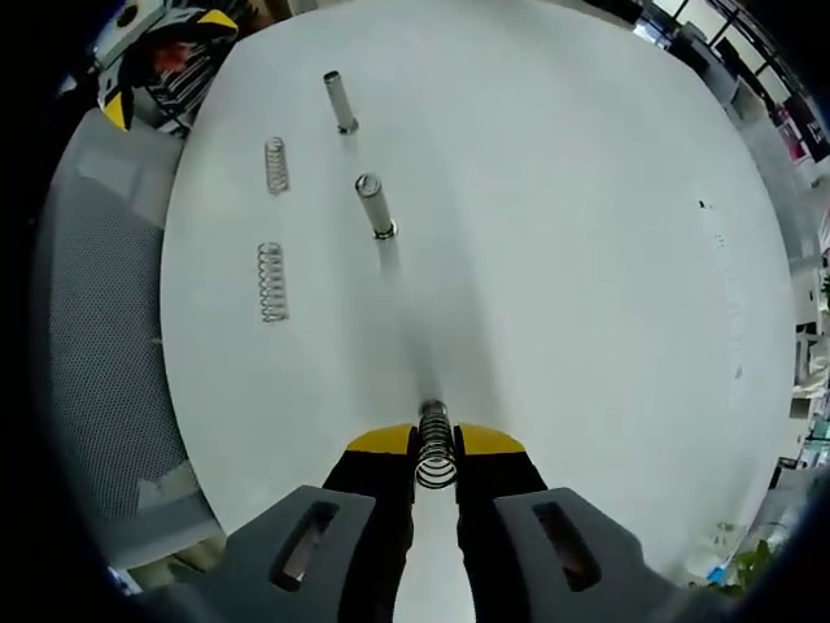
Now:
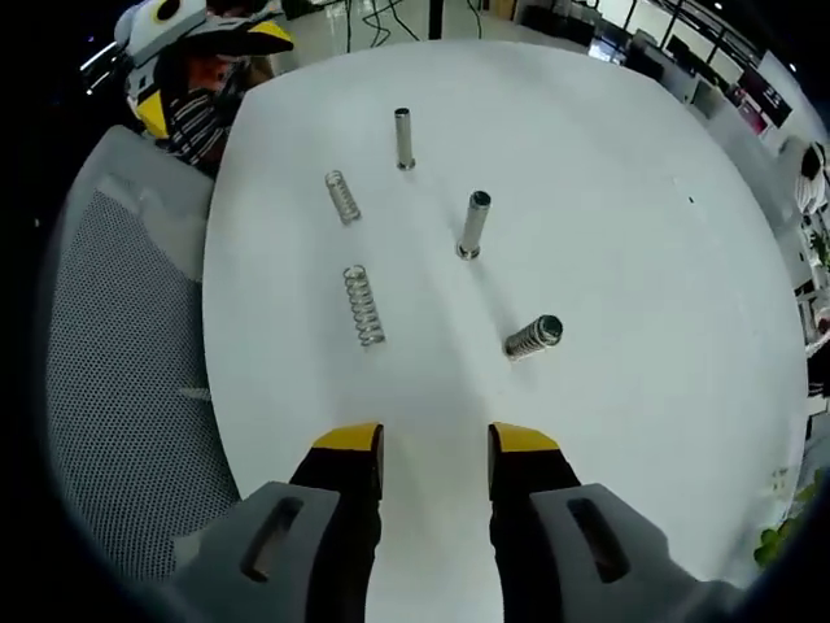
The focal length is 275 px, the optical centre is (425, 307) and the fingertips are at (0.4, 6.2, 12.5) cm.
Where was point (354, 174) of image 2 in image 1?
[294, 140]
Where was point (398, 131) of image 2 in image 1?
[331, 94]
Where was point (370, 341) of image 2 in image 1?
[271, 318]
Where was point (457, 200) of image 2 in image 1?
[395, 172]
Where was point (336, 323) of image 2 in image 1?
[245, 297]
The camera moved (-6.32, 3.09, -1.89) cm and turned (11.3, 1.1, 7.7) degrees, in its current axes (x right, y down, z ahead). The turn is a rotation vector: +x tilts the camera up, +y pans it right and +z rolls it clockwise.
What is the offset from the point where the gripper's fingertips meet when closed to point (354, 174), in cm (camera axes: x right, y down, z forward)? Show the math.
In image 1: (294, 140)
Lens distortion: too large to triangulate
Estimated depth ~ 21.7 cm
Right of the camera ~ -6.2 cm
Down from the camera ~ -11.7 cm
From the fingertips = (right, down, depth) - fingertips = (-6.2, -11.7, 21.7) - (0.4, 6.2, 12.5) = (-6.6, -17.9, 9.2) cm
Between the fingers? no
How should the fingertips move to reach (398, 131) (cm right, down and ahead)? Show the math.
In image 1: (331, 94)
Lens distortion: too large to triangulate
Estimated depth ~ 18.0 cm
Right of the camera ~ -2.0 cm
Down from the camera ~ -13.5 cm
From the fingertips = (right, down, depth) - fingertips = (-2.0, -13.5, 18.0) - (0.4, 6.2, 12.5) = (-2.4, -19.7, 5.5) cm
Between the fingers? no
